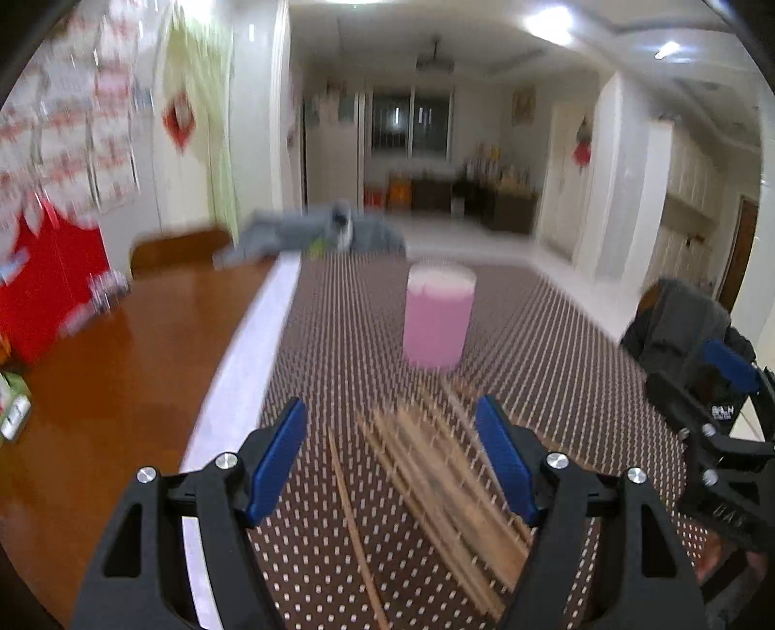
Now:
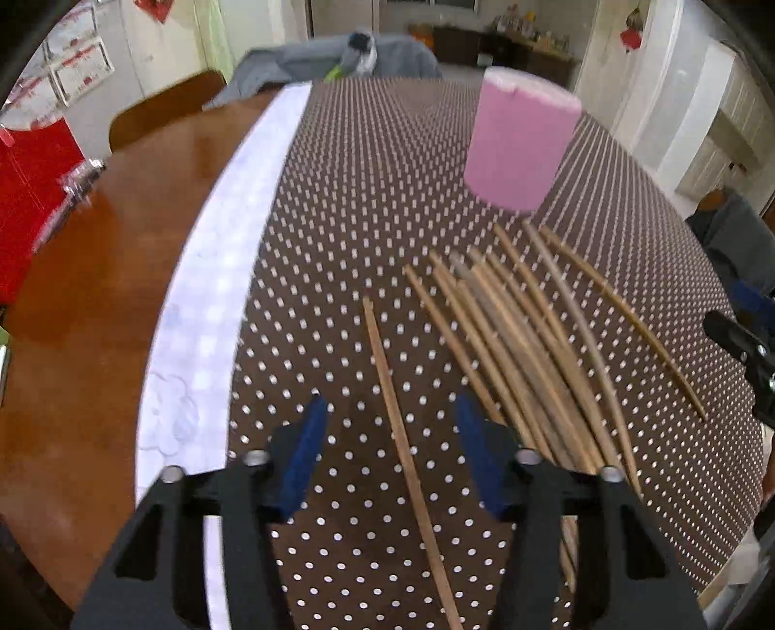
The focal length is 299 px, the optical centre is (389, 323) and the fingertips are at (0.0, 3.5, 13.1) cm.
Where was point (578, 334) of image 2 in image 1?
[478, 462]
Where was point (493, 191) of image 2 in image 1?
[420, 355]
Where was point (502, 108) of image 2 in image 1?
[418, 303]
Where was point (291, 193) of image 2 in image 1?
[286, 358]
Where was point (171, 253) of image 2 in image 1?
[184, 389]
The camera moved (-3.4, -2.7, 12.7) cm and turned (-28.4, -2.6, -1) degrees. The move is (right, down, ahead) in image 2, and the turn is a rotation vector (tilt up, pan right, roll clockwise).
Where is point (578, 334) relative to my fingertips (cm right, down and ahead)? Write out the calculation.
In image 1: (478, 462)
Lens distortion: too large to triangulate
Depth by eye ≈ 17.8 cm
Right of the camera ≈ 13.1 cm
Down from the camera ≈ 0.8 cm
Offset = (right, down, depth) − fingertips = (13.1, 0.8, 17.8) − (0.0, 3.5, 13.1) = (13.1, -2.7, 4.7) cm
Between the fingers? no
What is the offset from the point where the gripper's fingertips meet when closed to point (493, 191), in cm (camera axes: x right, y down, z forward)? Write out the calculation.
In image 1: (420, 355)
Lens distortion: too large to triangulate
Depth by eye ≈ 23.9 cm
Right of the camera ≈ 9.3 cm
Down from the camera ≈ -11.9 cm
Offset = (right, down, depth) − fingertips = (9.3, -11.9, 23.9) − (0.0, 3.5, 13.1) = (9.3, -15.4, 10.8) cm
Between the fingers? no
